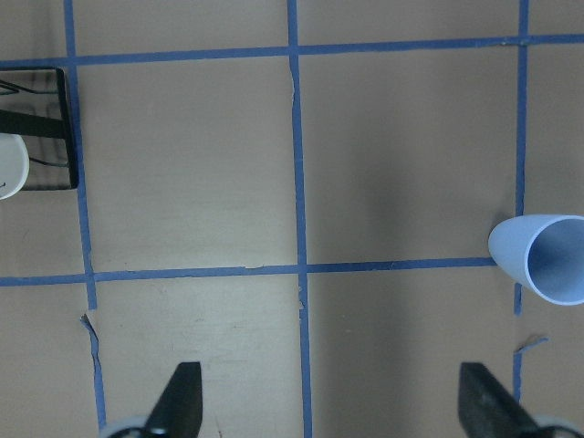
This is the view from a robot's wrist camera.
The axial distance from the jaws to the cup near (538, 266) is 29.0 centimeters.
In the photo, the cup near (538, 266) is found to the right of the gripper.
